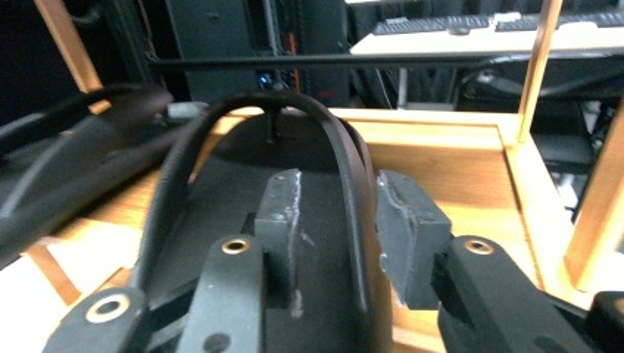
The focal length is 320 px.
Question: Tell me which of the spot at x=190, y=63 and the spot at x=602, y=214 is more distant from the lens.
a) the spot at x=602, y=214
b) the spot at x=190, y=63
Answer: b

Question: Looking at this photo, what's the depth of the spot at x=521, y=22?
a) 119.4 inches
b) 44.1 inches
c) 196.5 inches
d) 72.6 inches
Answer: b

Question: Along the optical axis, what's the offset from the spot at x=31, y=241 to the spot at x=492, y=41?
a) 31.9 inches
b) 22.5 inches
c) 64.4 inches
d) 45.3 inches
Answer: a

